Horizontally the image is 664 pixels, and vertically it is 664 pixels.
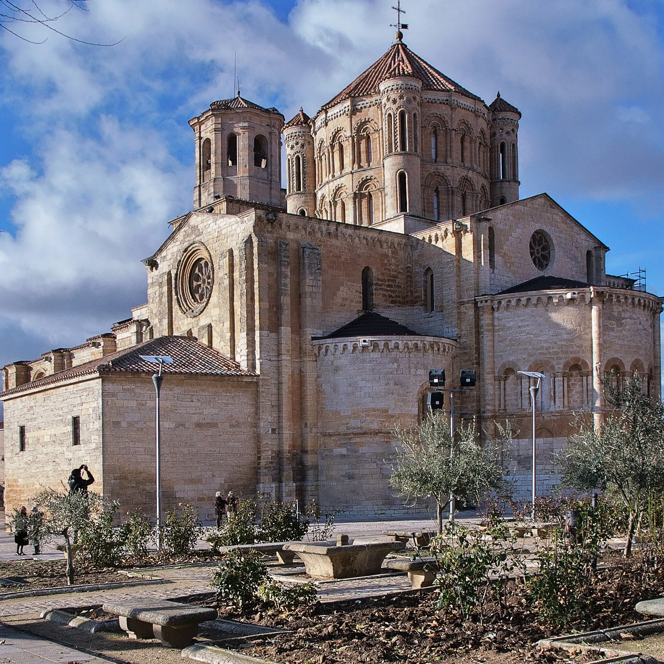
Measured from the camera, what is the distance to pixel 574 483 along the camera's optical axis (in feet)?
68.8

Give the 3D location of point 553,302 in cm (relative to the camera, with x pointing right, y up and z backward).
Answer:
(806, 109, -3144)

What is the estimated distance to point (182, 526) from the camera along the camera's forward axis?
58.5 ft

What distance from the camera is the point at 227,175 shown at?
123ft

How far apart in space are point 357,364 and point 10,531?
12.7m

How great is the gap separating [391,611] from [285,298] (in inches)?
826

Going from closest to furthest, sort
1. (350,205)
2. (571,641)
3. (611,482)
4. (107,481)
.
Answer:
(571,641) < (611,482) < (107,481) < (350,205)

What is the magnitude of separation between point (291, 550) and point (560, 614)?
20.2ft

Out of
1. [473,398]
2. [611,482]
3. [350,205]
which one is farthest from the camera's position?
[350,205]

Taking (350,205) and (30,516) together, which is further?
(350,205)

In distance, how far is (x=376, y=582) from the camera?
45.0 feet

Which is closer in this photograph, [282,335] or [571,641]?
[571,641]

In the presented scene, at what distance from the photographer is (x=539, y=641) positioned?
873 cm

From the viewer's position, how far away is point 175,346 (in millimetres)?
31984

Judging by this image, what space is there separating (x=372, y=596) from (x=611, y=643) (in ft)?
13.2

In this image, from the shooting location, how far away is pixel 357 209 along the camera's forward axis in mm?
39688

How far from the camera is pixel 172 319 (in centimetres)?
3700

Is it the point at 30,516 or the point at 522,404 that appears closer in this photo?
the point at 30,516

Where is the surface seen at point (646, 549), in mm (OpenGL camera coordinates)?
(4893, -3377, -13445)

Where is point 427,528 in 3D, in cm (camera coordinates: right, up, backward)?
(259, -534, -2345)

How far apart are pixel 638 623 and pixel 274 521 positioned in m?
10.3

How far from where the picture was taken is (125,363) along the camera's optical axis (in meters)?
28.2

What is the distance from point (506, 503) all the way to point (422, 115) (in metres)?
18.4
